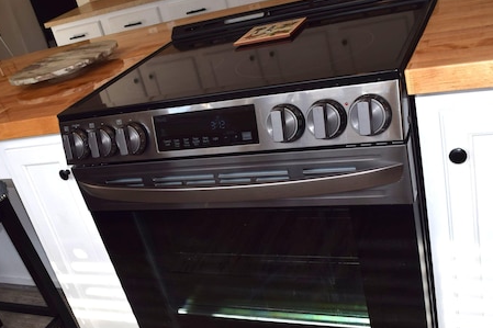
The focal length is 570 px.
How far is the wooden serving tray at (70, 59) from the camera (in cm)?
180.6
